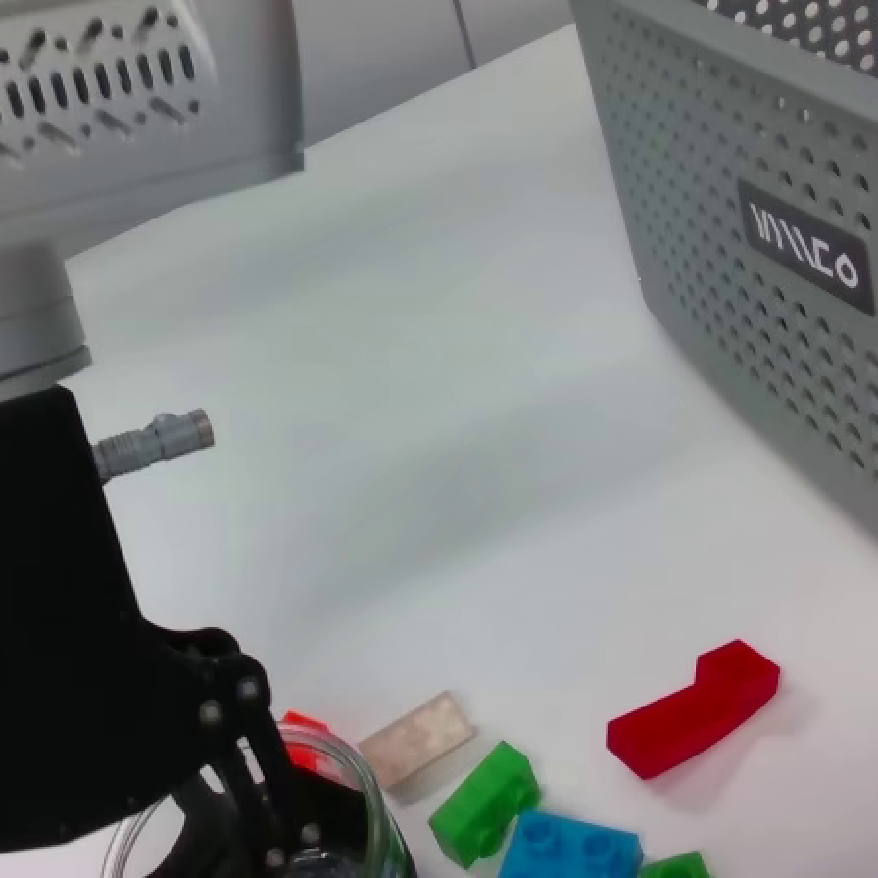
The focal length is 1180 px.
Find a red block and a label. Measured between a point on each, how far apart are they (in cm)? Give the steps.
Red block: pixel (686, 722), depth ≈ 32.2 cm
Label: pixel (822, 251), depth ≈ 29.8 cm
Difference across the image ≈ 12.6 cm
Depth difference = 32.2 − 29.8 = 2.4 cm
Straight-line distance = √(difference across the image² + depth difference²) = √(12.6² + 2.4²) = 12.8 cm
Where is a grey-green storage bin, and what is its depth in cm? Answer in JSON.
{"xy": [751, 59], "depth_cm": 27.7}
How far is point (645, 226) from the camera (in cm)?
41.8
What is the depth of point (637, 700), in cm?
34.1
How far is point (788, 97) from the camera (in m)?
0.28
